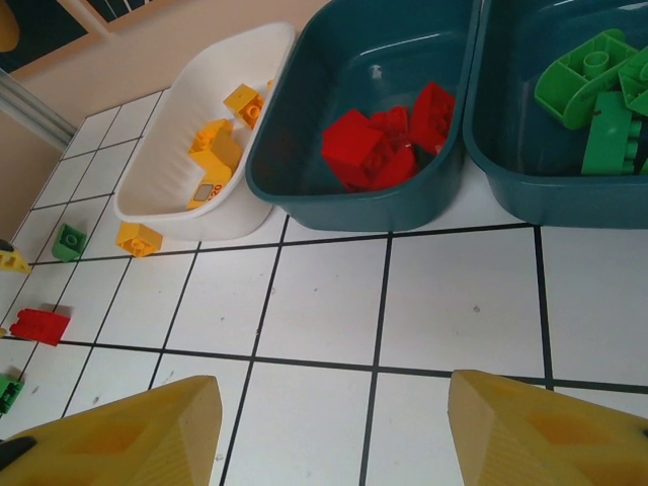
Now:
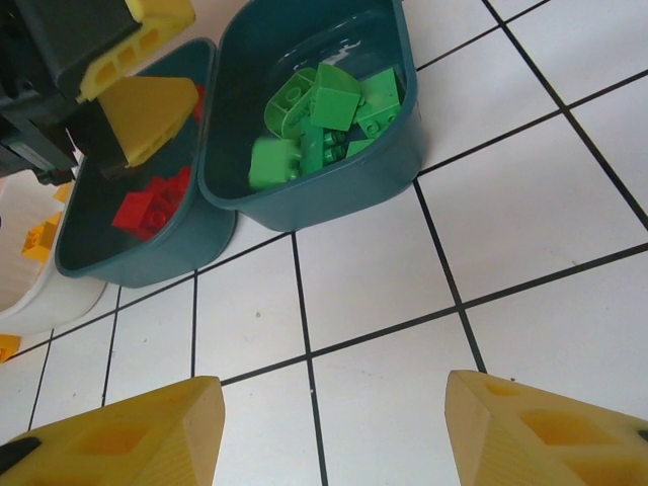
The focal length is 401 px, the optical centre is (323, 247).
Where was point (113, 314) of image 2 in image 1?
[276, 247]
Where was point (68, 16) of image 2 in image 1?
out of view
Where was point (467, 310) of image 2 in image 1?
out of view
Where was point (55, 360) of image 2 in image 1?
[201, 275]
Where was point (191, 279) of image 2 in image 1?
[383, 240]
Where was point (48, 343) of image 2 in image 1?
[194, 254]
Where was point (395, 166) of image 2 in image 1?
out of view
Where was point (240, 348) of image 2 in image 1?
[446, 341]
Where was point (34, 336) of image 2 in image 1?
[179, 241]
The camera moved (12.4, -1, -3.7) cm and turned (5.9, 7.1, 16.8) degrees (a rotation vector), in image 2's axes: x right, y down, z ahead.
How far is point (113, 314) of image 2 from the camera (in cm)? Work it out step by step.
In image 1: (276, 247)
Lens distortion: small
Corrected for the turn = (276, 247) rotated by (-5.9, -7.1, -16.8) degrees = (233, 310)
Shift in x = 233 − 113 = 120 px
Pixels from centre = 233 − 323 = -90 px
Depth = (focal length × move right − pixels from centre × move ahead) ÷ shift = (401 × 12.4 − (-90) × (-3.7)) ÷ 120 = (4972.4 − 333) ÷ 120 = 4639.4 ÷ 120 = 38.7 cm
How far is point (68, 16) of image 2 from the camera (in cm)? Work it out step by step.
In image 1: out of view, so can't triangulate
Depth by eye ≈ 14.0 cm
